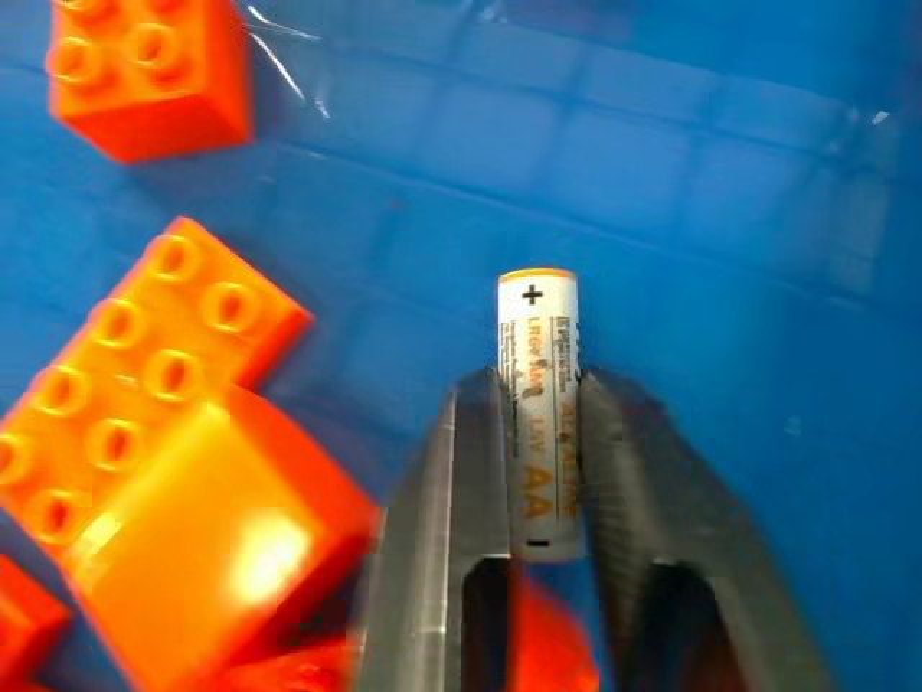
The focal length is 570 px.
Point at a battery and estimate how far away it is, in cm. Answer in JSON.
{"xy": [538, 410], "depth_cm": 9.3}
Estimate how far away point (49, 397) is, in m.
0.103
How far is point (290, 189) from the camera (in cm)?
12.4
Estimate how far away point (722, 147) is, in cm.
11.8
